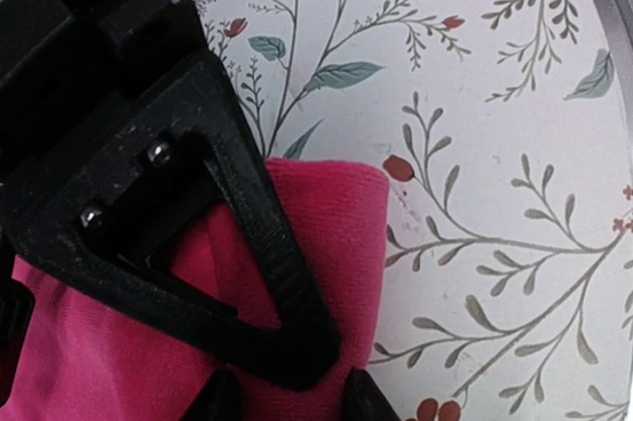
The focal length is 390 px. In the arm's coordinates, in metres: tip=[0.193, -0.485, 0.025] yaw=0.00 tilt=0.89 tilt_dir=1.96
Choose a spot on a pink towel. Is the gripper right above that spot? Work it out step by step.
Pink towel: pixel (104, 384)
Going straight down, the gripper lands at: (316, 379)
Offset right in the image ~ -0.078 m
Offset up in the image ~ -0.009 m
Image right, in the arm's axes = (cos(yaw), sin(yaw)) = (cos(0.00), sin(0.00)) = (1.000, 0.000)
Image up, in the arm's axes = (-sin(yaw), cos(yaw)) = (0.000, 1.000)
Move = offset right * image right + offset up * image up = -0.078 * (1.000, 0.000) + (-0.009) * (0.000, 1.000) = (-0.078, -0.009) m
Goal = tip + move = (0.193, -0.485) + (-0.078, -0.009) = (0.115, -0.494) m
Length of the move = sqrt((-0.078)**2 + (-0.009)**2) = 0.079 m
Lined up (within 0.02 m)? 0.079 >= 0.02, so no
